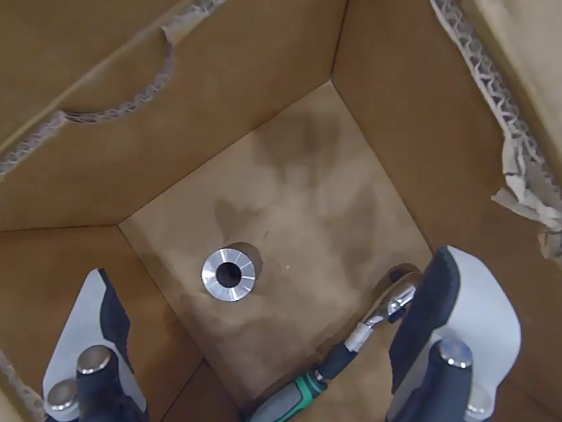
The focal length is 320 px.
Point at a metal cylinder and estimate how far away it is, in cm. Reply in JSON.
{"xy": [230, 271], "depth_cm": 23.5}
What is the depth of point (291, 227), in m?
0.269
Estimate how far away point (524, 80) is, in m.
0.096
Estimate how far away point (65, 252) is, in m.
0.204
